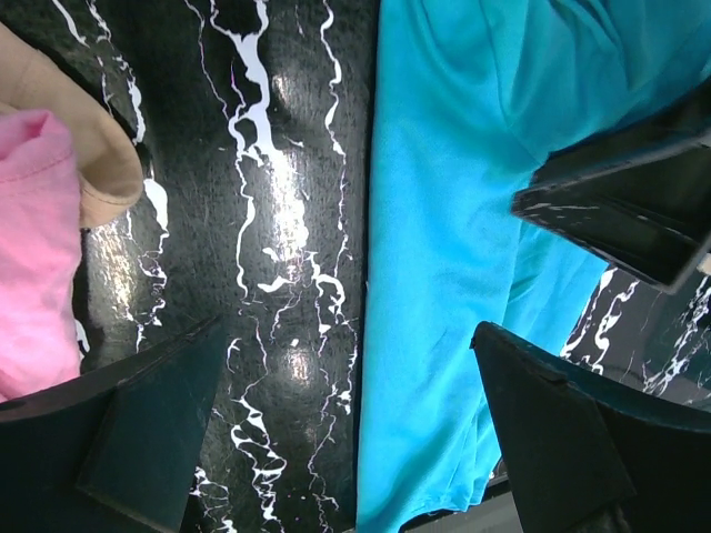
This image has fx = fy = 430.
With respect to the gripper, is the tan t-shirt located at <94, 146> located on the left or on the right?
Answer: left
Measured only along the gripper's pointing direction, how far away from the fingertips is the tan t-shirt located at <94, 146>? Give it in inches. Round it. Leave out the unit.
Answer: 3
